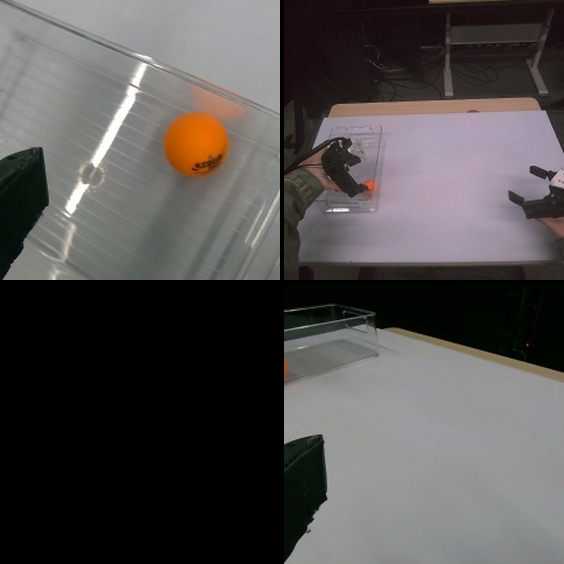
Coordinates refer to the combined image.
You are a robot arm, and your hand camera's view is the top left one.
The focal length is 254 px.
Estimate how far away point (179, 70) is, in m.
0.194
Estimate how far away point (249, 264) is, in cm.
17.6
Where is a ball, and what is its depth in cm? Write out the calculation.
Location: (195, 142)
Endpoints: (164, 144), (229, 144)
Apparent size = 229 - 164 = 65 px
Actual size ~ 3.9 cm
Depth = focal length * actual size / apparent size = 254 * 3.9 / 65 = 15.2 cm
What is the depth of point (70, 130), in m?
0.208
